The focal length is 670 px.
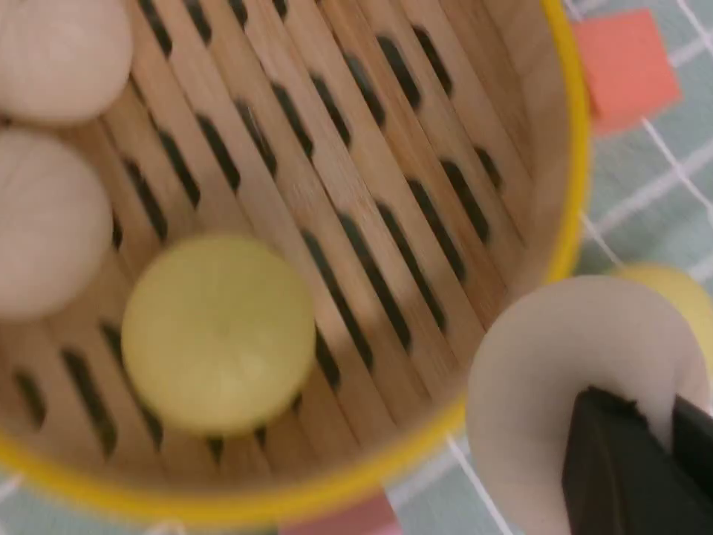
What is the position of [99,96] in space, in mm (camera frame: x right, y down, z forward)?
(-77, -51, 202)

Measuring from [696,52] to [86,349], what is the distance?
277mm

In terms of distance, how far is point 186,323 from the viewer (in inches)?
7.05

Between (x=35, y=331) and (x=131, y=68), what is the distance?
0.298 feet

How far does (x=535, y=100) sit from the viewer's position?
0.23m

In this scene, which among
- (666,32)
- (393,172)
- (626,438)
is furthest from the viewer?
(666,32)

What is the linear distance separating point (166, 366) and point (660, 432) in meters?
0.12

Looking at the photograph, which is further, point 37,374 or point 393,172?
point 393,172

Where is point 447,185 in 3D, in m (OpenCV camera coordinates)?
(0.032, -0.029, 0.236)

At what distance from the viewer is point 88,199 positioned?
0.19 meters

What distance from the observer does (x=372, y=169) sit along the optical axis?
23.3 centimetres

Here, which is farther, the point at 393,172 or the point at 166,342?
the point at 393,172

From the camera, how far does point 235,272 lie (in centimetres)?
18.6

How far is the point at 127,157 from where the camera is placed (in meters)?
0.22

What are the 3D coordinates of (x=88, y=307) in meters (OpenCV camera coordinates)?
(-0.084, 0.013, 0.211)

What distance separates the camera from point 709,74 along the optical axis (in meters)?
0.29

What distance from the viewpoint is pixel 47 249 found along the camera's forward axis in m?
0.18

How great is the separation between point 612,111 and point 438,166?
0.07m

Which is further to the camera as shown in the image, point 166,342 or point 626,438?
point 166,342

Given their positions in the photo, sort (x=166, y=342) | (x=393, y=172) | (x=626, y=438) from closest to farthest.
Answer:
(x=626, y=438)
(x=166, y=342)
(x=393, y=172)

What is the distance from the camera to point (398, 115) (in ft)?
0.78

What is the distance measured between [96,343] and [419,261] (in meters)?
0.11

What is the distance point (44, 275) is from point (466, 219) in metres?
0.13
